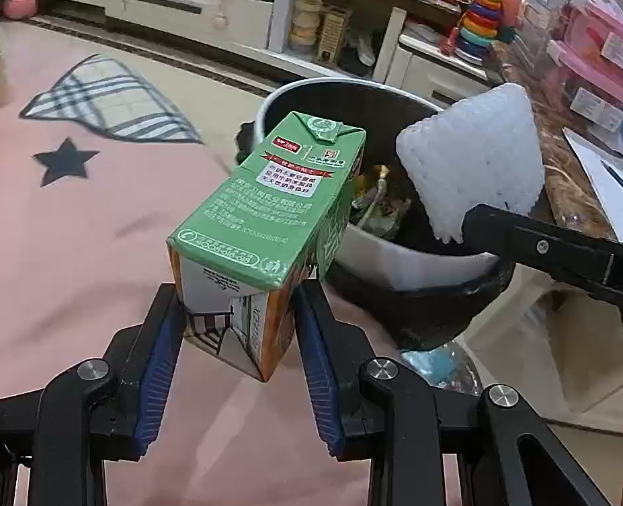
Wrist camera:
(1) From the camera's point of view, which is nearer: the point at x=251, y=249 or the point at x=365, y=492?
Solution: point at x=251, y=249
(2) From the camera's point of view, which is nearer: the point at x=129, y=72 or the point at x=11, y=166?
Solution: point at x=11, y=166
(3) From the camera's point of view, which is nearer: the point at x=140, y=353 or the point at x=387, y=54?
Solution: point at x=140, y=353
(4) Give me the range from the camera to the point at x=48, y=28. I need it in metres.
Solution: 1.282
